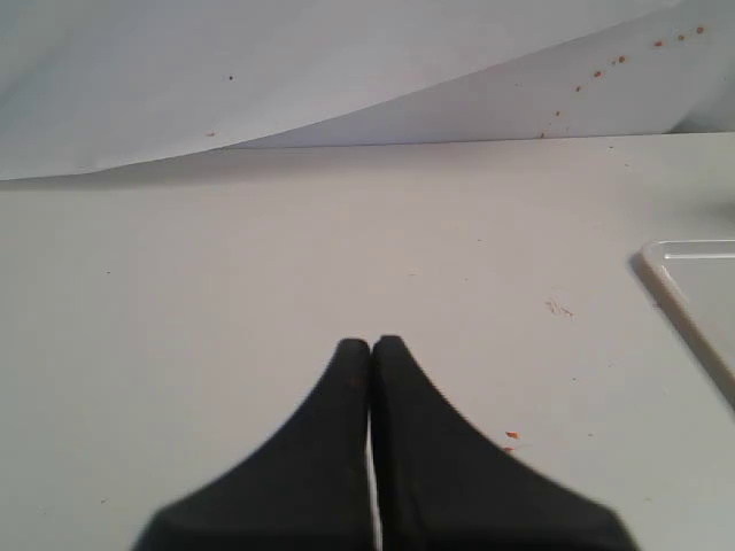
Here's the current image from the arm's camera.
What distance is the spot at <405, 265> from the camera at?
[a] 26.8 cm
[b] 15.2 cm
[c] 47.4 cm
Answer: c
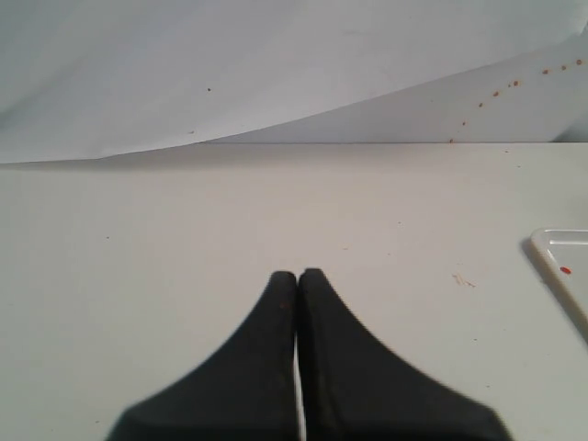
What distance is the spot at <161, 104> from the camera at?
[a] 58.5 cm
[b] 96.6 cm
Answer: a
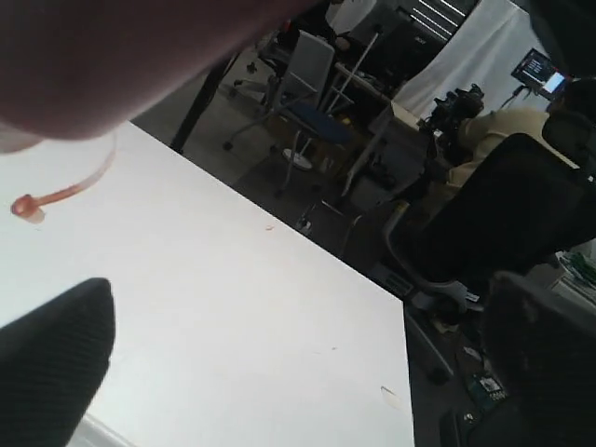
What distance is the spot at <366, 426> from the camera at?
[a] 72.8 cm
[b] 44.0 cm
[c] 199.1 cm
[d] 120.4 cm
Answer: b
